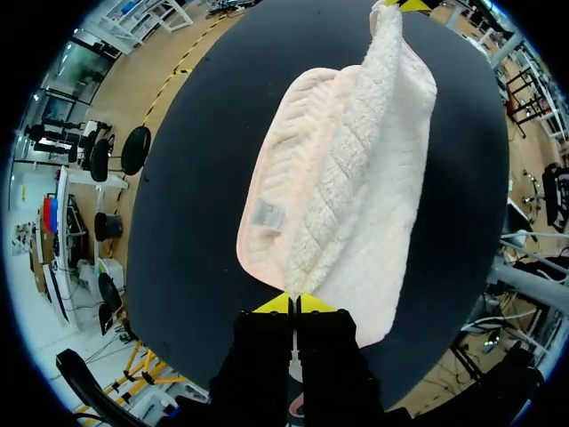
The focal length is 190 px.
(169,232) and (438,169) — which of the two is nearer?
(438,169)

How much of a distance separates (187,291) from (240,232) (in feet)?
0.49

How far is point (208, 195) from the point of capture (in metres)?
0.25

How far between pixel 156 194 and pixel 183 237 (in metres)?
0.10

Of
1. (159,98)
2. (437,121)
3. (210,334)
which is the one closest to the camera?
(437,121)

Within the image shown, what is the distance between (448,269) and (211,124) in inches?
16.56

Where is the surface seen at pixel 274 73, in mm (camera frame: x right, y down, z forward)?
(-27, -229, 228)

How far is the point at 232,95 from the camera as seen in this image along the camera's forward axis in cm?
23.8

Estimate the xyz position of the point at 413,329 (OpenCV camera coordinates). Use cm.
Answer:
(18.8, 16.9, 20.9)

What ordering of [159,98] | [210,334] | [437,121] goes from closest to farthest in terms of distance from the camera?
[437,121]
[210,334]
[159,98]

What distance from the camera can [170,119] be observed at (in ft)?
0.84

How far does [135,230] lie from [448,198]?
0.53 m

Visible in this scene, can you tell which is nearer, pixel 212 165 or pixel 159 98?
pixel 212 165

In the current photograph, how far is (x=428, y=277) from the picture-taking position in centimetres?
20.6

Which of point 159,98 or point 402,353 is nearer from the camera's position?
point 402,353

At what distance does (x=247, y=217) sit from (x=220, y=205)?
0.160ft

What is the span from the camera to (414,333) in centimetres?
20.9

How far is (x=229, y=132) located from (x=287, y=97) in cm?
9.6

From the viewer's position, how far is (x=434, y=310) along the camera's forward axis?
20.4cm

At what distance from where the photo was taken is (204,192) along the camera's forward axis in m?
0.25

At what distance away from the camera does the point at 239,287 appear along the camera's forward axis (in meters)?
0.24

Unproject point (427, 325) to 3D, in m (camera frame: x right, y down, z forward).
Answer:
(0.214, 0.166, 0.206)

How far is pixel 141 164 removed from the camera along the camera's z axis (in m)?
0.77
